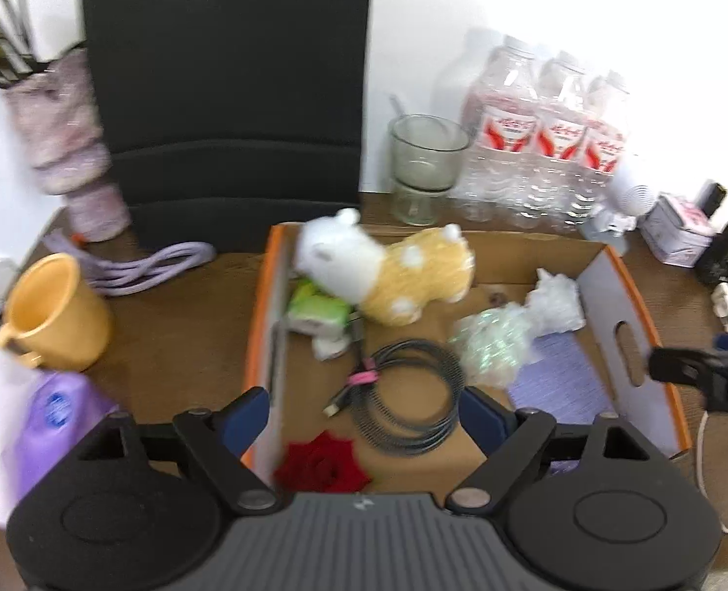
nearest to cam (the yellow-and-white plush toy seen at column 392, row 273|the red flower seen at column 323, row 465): the red flower
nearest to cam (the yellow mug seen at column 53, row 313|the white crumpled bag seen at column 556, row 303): the yellow mug
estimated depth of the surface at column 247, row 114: 0.266 m
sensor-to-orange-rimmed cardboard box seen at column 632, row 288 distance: 0.283 m
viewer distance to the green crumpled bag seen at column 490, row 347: 0.256 m
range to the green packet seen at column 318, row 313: 0.299 m
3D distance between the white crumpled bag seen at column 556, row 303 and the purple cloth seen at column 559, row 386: 0.081 m
